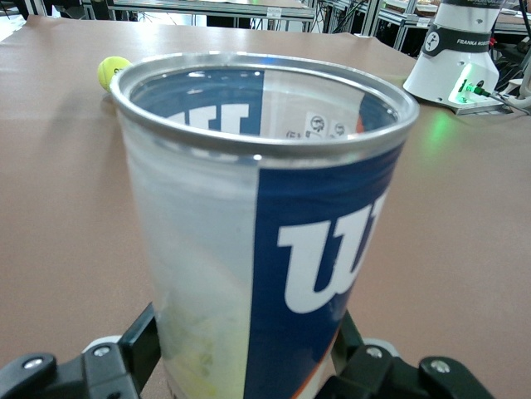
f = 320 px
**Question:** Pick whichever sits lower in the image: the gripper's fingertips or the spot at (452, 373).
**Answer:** The spot at (452, 373).

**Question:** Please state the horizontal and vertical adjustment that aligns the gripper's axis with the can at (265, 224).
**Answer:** 1.0 centimeters to the right, then 6.4 centimeters up.

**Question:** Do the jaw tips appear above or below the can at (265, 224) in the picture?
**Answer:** Below.

